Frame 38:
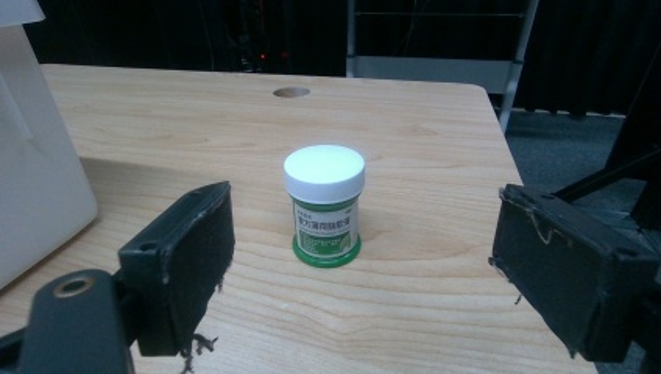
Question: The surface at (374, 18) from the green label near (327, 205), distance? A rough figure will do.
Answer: I get 1.90 meters.

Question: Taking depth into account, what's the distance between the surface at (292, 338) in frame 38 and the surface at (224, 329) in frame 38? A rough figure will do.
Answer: Roughly 0.03 meters.

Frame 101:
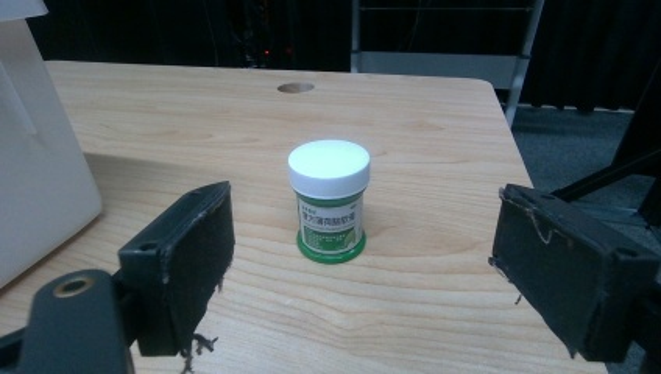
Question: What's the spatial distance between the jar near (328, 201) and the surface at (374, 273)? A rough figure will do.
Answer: Approximately 0.05 meters.

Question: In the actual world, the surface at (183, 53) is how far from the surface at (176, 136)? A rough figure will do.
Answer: About 2.01 meters apart.

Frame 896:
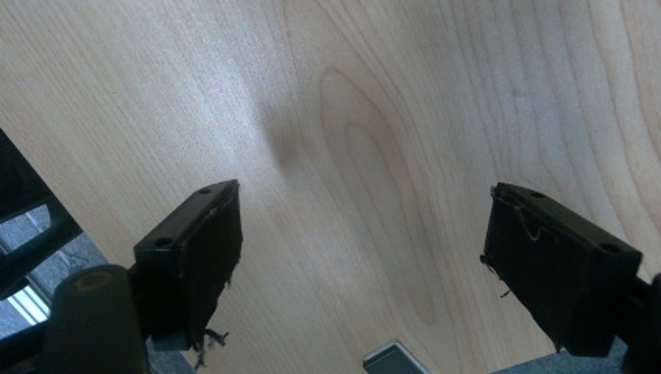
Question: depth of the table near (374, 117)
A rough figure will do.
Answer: It's roughly 0.13 meters from the lens.

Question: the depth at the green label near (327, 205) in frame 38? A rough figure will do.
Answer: It's about 0.16 meters away.

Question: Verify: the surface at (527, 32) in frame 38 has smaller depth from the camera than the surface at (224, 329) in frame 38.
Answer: Nope

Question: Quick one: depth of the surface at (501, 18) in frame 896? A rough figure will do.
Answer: The depth is 0.12 meters.

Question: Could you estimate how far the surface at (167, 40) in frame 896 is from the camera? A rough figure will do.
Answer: Somewhere near 0.12 meters.

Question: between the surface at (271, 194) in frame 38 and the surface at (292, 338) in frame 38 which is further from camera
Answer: It's the surface at (271, 194) in frame 38.

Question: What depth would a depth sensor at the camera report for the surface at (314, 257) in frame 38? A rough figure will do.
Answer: 0.18 meters.

